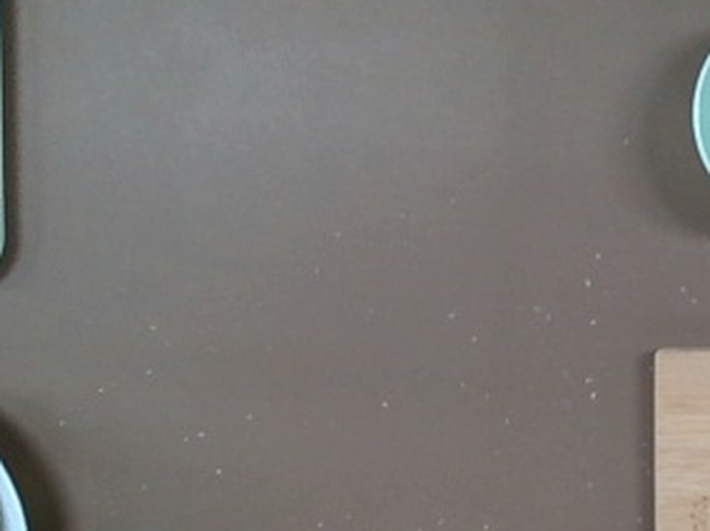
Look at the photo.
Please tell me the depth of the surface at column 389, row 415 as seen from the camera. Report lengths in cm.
61.0
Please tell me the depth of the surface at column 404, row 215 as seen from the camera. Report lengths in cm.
60.2
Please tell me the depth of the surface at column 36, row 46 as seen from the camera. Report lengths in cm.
66.4
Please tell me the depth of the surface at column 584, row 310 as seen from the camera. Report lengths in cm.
57.3
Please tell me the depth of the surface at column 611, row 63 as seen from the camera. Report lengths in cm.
56.3
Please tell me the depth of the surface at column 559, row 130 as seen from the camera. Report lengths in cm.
57.4
